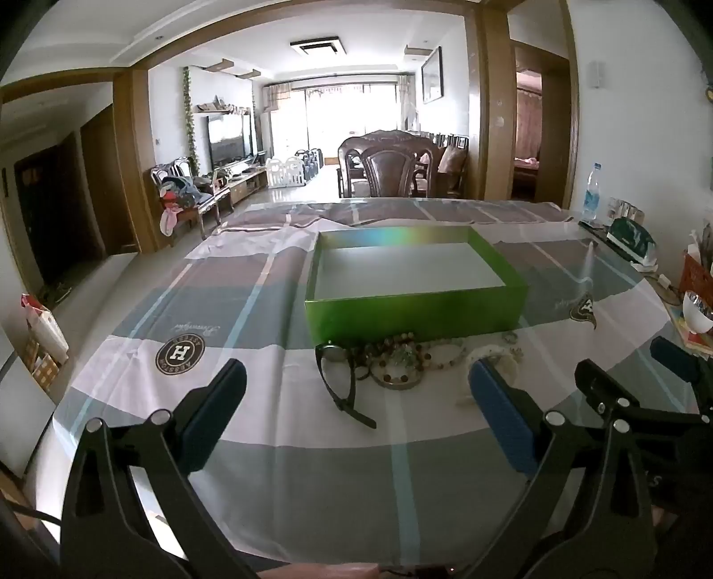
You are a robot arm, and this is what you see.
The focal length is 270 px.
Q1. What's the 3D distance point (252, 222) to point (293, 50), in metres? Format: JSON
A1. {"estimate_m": 4.39}

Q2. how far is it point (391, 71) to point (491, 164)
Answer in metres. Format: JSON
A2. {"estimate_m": 4.12}

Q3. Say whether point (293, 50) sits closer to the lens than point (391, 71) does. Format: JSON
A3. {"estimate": true}

